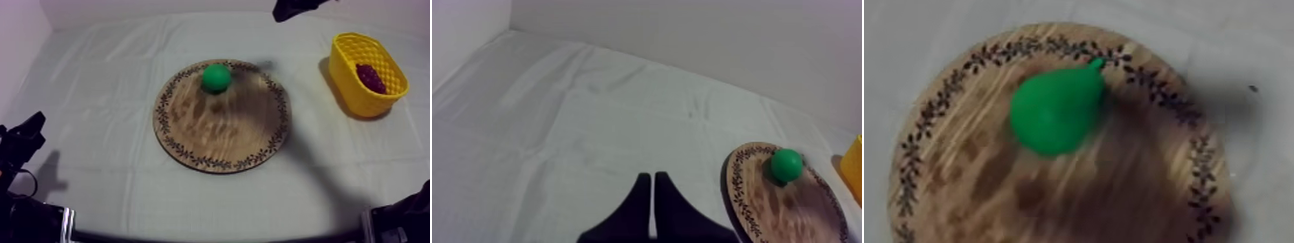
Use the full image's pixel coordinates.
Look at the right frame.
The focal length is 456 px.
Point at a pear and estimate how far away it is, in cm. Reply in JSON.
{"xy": [1055, 107], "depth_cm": 33.4}
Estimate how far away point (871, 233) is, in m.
0.41
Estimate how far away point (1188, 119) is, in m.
0.36
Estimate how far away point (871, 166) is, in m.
0.42
